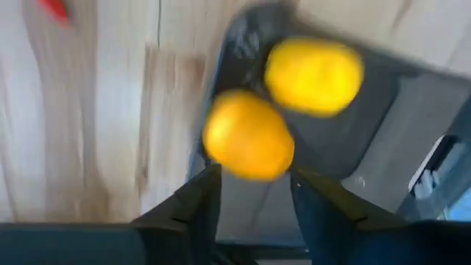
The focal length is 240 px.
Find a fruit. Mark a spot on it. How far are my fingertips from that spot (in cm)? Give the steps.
Where the fingertips would meet: at (259, 176), depth ≈ 11.0 cm
Fruit: at (247, 140), depth ≈ 15.3 cm
Forward = object depth - fingertip depth = 15.3 - 11.0 = 4.3 cm
Right of the fingertips ≈ -0.3 cm
Down from the fingertips ≈ -1.5 cm
Total distance = √(forward² + right² + down²) = √(4.3² + (-0.3)² + (-1.5)²) = 4.6 cm
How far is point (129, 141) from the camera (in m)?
0.197
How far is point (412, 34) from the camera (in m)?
0.206
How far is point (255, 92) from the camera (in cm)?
20.0
